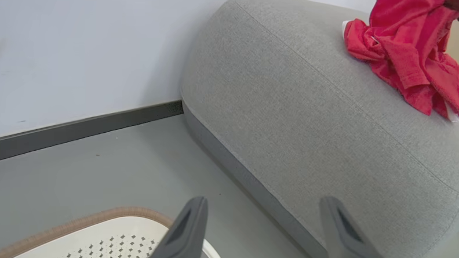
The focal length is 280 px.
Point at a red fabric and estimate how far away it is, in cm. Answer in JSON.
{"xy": [400, 44], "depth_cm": 40.1}
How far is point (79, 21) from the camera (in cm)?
38.0
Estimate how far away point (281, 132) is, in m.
0.461
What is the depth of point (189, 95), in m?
0.567
